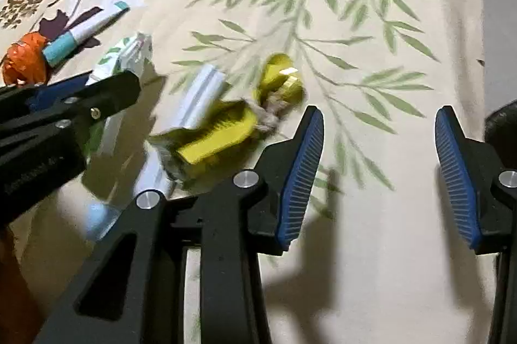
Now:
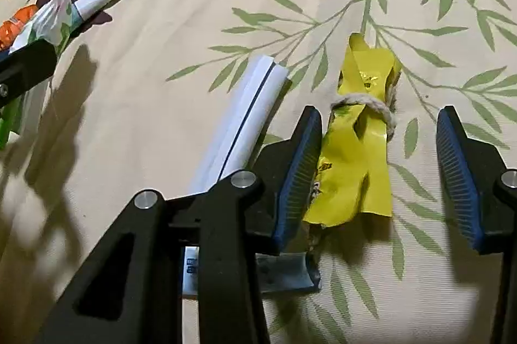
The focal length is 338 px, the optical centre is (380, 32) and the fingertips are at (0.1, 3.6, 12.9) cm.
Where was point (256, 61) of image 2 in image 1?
[202, 69]
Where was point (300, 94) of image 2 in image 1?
[235, 94]
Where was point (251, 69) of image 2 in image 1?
[198, 76]
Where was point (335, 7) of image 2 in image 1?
[269, 27]
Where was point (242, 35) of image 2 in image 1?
[197, 52]
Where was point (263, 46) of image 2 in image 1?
[212, 59]
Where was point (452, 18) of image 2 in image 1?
[362, 29]
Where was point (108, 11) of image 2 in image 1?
[97, 37]
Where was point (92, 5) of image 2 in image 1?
[84, 32]
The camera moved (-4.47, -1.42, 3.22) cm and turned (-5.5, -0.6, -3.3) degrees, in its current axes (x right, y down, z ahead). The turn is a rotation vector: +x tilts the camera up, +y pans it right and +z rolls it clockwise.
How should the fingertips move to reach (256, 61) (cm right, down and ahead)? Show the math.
In image 1: (202, 69)
Lens distortion: too large to triangulate
Estimated depth ≈ 14.1 cm
Right of the camera ≈ -5.4 cm
Down from the camera ≈ 1.3 cm
From the fingertips = (right, down, depth) - fingertips = (-5.4, 1.3, 14.1) - (0.1, 3.6, 12.9) = (-5.5, -2.3, 1.2) cm
Would closing now pinch that exact spot? no
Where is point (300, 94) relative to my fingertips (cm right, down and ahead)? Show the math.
In image 1: (235, 94)
Lens distortion: too large to triangulate
Estimated depth ≈ 14.2 cm
Right of the camera ≈ -3.5 cm
Down from the camera ≈ 2.7 cm
From the fingertips = (right, down, depth) - fingertips = (-3.5, 2.7, 14.2) - (0.1, 3.6, 12.9) = (-3.6, -0.9, 1.3) cm
Would closing now pinch that exact spot? maybe
